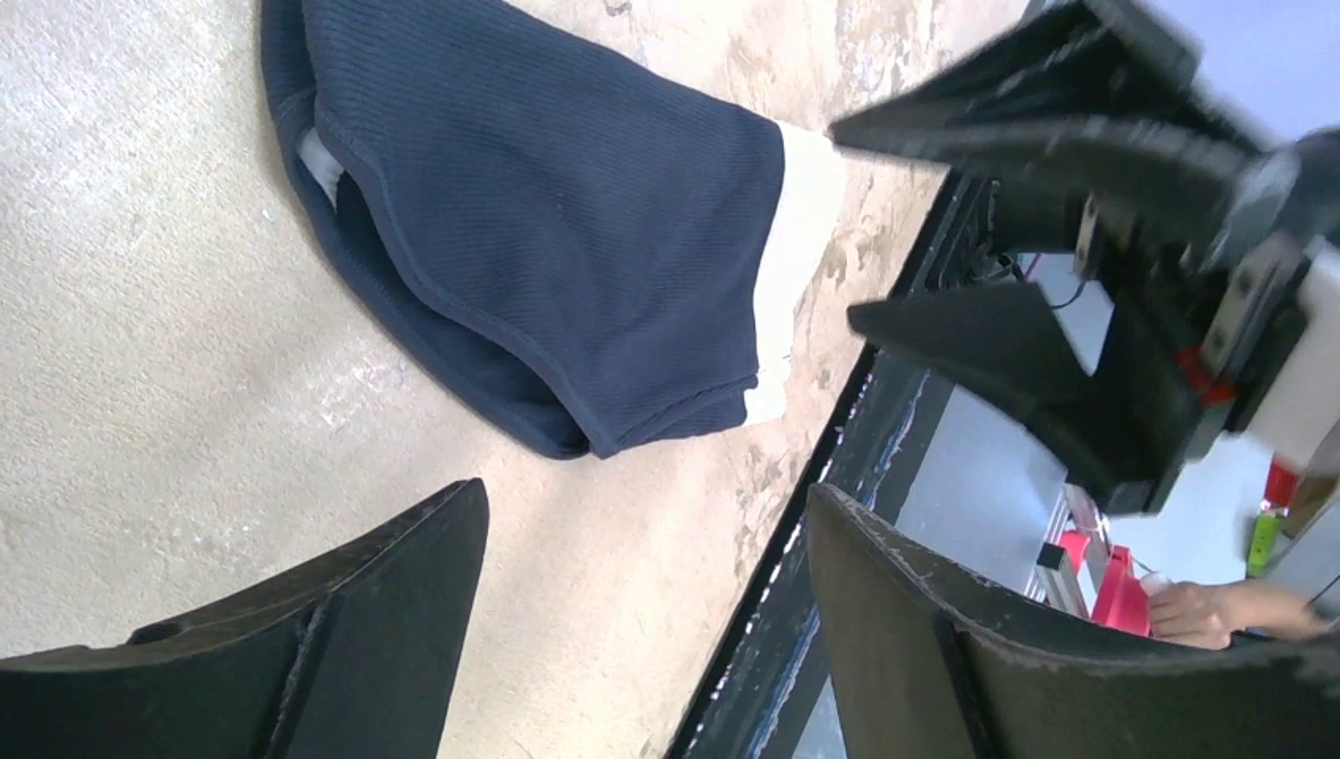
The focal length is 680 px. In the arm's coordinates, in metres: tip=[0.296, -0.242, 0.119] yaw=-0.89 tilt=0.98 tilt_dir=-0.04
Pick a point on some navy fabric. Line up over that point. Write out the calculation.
Navy fabric: at (542, 233)
Spot straight below the gripper: (422, 414)
Gap right in the image ≈ 0.041 m
Gap up in the image ≈ 0.059 m
Image right, in the arm's axes = (cos(yaw), sin(yaw)) = (cos(-0.89), sin(-0.89)) = (0.629, -0.777)
Image up, in the arm's axes = (-sin(yaw), cos(yaw)) = (0.777, 0.629)
Move = gap right × image right + gap up × image up = 0.041 × (0.629, -0.777) + 0.059 × (0.777, 0.629) = (0.072, 0.005) m
Target = tip + move = (0.296, -0.242) + (0.072, 0.005) = (0.368, -0.237) m
Distance to move = √(0.072² + 0.005²) = 0.072 m
Lined up to begin with (within 0.02 m)? 0.072 ≥ 0.02, so no
